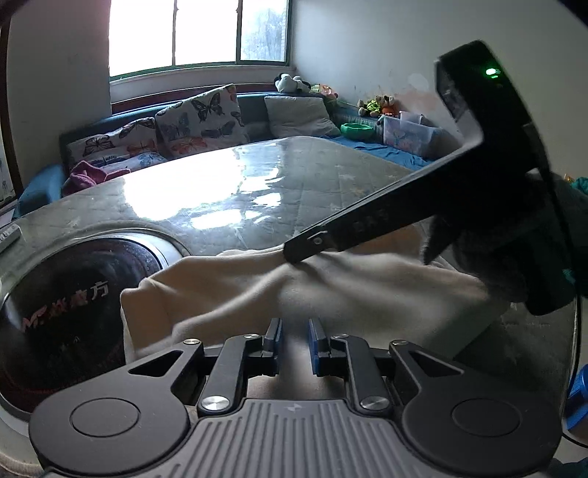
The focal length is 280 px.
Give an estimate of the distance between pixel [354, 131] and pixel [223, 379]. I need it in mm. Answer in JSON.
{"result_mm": 2178}

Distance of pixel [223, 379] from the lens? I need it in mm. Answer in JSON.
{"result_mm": 73}

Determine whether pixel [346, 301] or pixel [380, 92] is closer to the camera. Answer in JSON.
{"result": "pixel [346, 301]"}

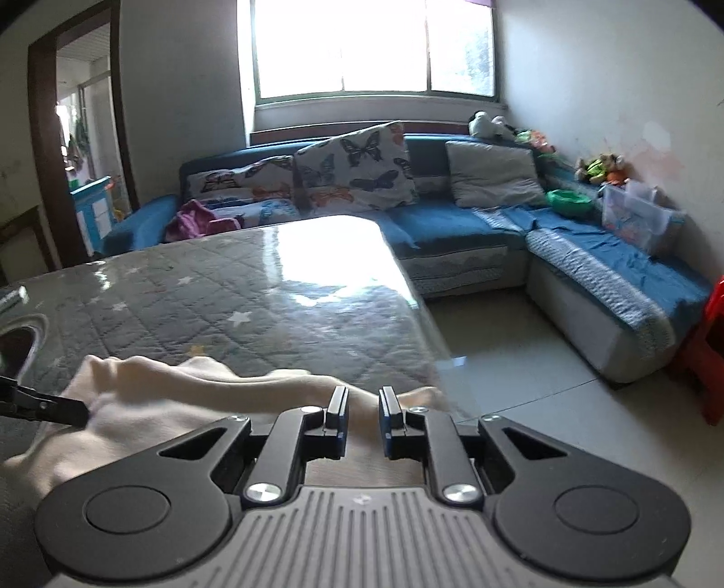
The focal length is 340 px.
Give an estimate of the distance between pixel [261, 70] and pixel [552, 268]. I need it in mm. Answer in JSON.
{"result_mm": 2435}

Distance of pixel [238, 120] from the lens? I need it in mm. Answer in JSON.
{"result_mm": 1642}

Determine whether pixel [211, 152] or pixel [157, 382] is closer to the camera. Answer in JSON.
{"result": "pixel [157, 382]"}

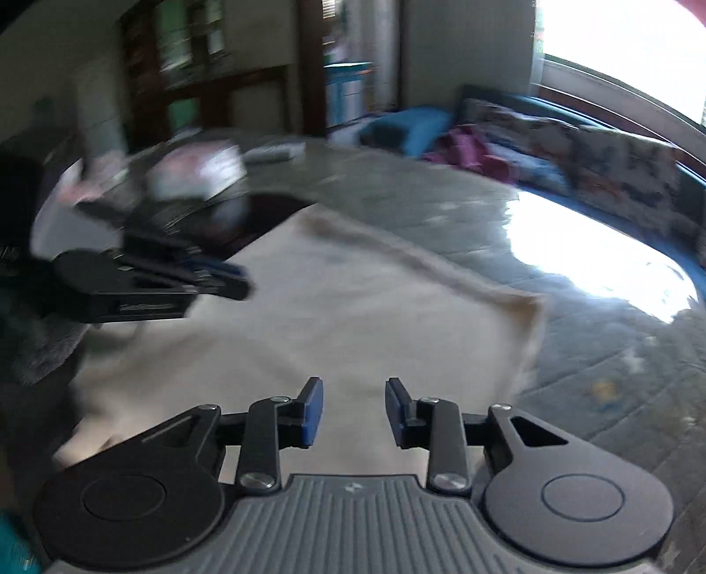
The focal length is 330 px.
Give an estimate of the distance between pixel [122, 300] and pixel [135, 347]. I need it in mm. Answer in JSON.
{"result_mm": 110}

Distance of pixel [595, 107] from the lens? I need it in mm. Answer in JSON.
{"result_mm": 1314}

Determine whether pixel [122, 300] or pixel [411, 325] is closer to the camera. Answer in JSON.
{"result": "pixel [122, 300]"}

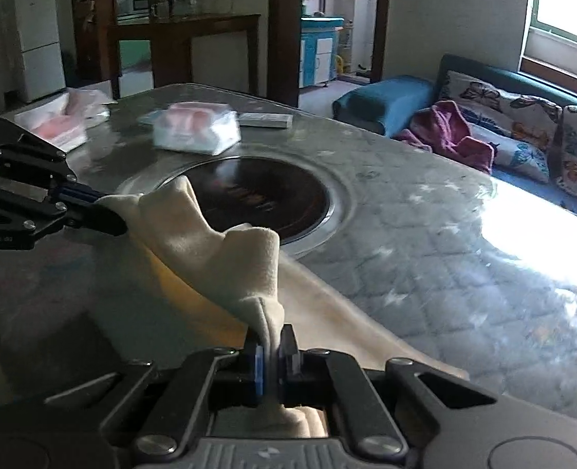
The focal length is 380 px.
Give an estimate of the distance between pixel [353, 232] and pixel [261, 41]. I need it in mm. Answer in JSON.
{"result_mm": 2475}

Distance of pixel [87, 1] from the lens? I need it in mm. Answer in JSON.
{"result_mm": 3448}

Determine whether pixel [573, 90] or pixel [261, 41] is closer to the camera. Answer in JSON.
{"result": "pixel [573, 90]"}

